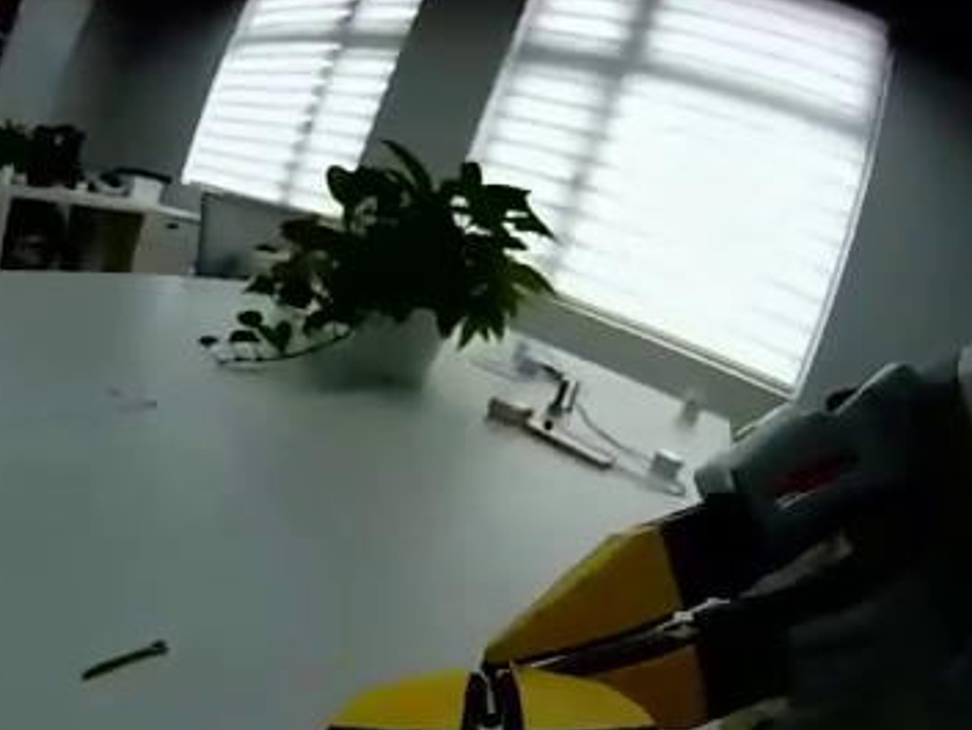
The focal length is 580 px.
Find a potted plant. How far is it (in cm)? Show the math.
Pixel: (417, 265)
Edges: (289, 246), (550, 289)
Size in the image = sqrt((550 - 289)**2 + (289 - 246)**2) = 265 px
Actual size ~ 39.1 cm
Distance from the camera = focal length * actual size / size in the image = 580 * 39.1 / 265 = 85.6 cm
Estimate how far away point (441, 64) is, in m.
2.58
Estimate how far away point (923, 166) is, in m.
1.72
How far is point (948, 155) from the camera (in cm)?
165.2
